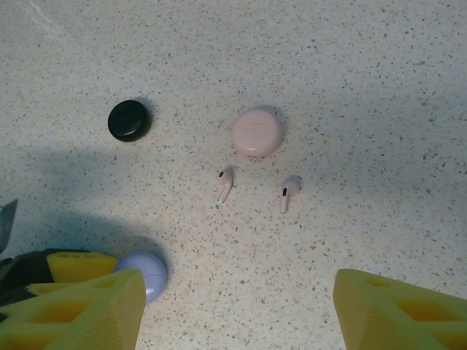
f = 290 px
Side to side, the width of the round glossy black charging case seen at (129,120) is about 4.8 cm.
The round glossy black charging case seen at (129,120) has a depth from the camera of 31.4 cm.
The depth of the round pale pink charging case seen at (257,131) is 27.5 cm.
